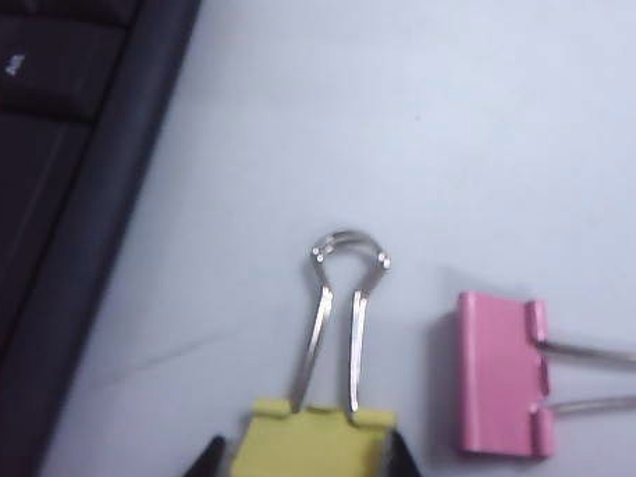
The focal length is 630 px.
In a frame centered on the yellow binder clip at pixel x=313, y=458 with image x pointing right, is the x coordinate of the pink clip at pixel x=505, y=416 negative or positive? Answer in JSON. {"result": "positive"}
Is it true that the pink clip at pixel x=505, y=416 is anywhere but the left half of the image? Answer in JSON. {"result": "yes"}
